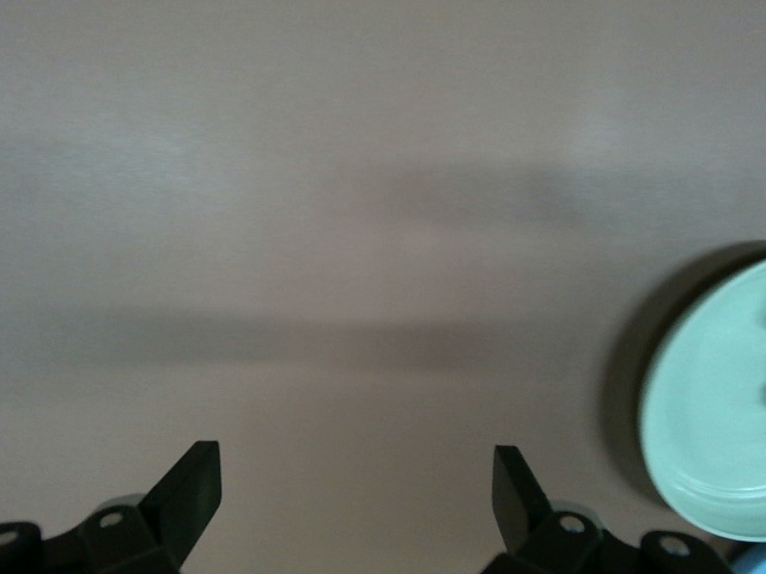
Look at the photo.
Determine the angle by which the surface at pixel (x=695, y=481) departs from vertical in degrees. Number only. 71
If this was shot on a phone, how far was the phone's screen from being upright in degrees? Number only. 77
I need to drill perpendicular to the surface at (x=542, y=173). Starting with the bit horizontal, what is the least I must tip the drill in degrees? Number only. 90
